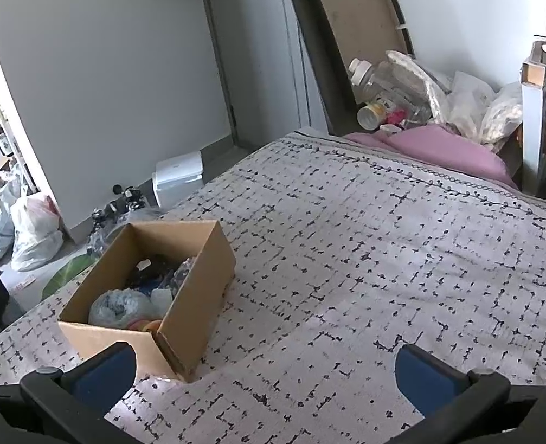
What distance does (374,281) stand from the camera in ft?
1.696

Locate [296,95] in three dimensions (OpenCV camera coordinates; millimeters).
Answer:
(96, -502, 1557)

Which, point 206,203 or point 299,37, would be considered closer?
point 206,203

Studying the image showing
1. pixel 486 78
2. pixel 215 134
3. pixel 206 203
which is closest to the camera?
pixel 206 203

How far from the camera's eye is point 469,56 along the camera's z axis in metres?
0.978

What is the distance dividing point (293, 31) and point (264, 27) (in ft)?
0.474

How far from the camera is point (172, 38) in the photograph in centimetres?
154.6

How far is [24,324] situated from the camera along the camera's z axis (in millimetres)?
541

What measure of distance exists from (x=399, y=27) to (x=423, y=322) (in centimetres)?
97.0

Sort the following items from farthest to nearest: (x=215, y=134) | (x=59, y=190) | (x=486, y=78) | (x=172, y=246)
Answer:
(x=215, y=134), (x=59, y=190), (x=486, y=78), (x=172, y=246)

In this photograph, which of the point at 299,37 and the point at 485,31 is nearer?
the point at 485,31

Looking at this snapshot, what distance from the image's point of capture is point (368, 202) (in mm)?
652

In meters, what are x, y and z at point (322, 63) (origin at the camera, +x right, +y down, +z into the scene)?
(0.117, -0.376, 0.905)

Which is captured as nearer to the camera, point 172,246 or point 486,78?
point 172,246

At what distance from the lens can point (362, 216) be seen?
629 mm

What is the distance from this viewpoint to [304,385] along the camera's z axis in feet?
1.321

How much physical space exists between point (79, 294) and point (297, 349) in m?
0.278

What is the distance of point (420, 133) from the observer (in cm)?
80.7

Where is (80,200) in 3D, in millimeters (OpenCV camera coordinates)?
(-771, -94, 1500)

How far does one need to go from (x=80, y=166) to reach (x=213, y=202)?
38.79 inches

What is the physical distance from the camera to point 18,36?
1093 mm

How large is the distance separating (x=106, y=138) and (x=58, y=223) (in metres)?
0.392

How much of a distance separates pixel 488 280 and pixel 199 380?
1.245ft
